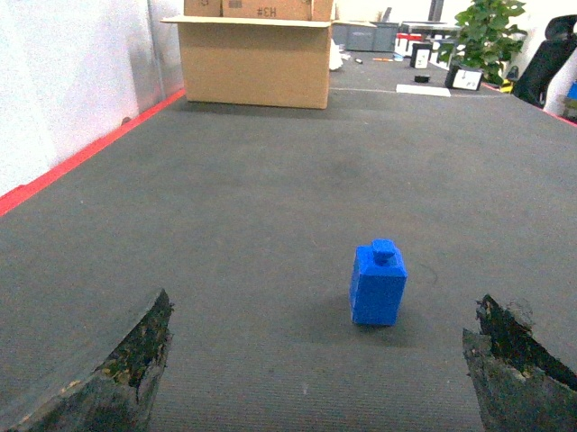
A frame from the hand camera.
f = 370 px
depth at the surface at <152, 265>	46.0 centimeters
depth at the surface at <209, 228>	54.0 centimeters
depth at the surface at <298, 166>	75.6 centimeters
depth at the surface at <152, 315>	9.0 centimeters
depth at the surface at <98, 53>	84.8 centimeters
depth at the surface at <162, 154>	79.0 centimeters
